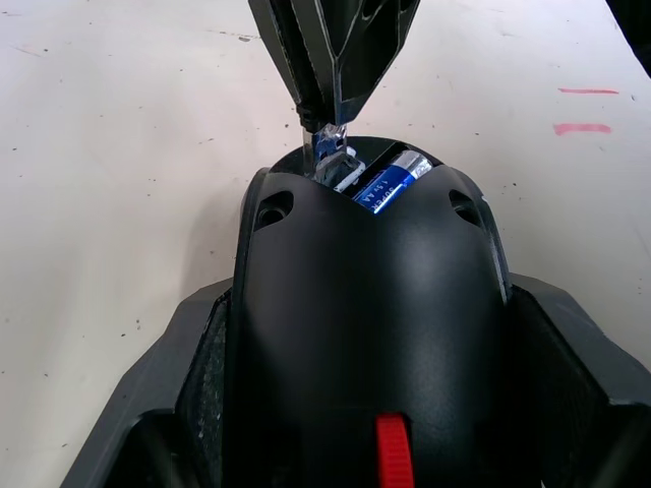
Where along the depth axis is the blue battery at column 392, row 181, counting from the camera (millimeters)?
93 millimetres

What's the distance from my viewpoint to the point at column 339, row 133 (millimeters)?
94 millimetres

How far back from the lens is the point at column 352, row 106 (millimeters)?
90 millimetres

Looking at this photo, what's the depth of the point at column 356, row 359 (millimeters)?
73 millimetres

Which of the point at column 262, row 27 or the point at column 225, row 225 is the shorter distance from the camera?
the point at column 262, row 27

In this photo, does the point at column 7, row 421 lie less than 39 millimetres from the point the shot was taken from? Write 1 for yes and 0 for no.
0

